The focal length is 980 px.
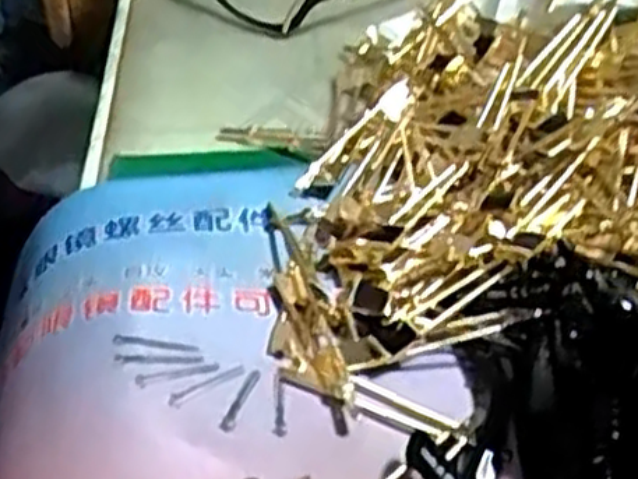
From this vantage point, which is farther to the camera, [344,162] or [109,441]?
[344,162]

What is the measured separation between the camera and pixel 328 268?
324 millimetres

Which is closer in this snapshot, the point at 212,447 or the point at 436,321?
the point at 212,447

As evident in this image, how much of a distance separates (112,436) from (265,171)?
135 millimetres

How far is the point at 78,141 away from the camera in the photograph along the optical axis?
0.67 m

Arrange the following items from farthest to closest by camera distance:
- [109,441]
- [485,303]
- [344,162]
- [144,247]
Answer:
[344,162], [144,247], [485,303], [109,441]

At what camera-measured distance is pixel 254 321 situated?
301 millimetres

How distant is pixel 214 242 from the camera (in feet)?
1.09

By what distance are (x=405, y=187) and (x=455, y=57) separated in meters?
0.08

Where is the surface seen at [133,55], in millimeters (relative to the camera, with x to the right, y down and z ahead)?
(-85, -85, 445)

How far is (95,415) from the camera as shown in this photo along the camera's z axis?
27.2 centimetres

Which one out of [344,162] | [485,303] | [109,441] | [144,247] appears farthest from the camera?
[344,162]

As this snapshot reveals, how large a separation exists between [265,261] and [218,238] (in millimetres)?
21

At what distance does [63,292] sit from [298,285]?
0.08 meters

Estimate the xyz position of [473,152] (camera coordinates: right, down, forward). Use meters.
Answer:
(0.053, -0.030, 0.349)

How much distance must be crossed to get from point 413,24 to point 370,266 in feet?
0.51

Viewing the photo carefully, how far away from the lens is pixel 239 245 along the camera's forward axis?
33.2 centimetres

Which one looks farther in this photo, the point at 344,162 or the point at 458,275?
the point at 344,162

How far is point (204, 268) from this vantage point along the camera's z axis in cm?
32.0

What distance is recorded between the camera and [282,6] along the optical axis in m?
0.46

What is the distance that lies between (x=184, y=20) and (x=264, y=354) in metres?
0.24

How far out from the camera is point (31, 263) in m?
0.34

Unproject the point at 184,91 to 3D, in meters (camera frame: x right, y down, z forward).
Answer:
(-0.058, -0.064, 0.420)
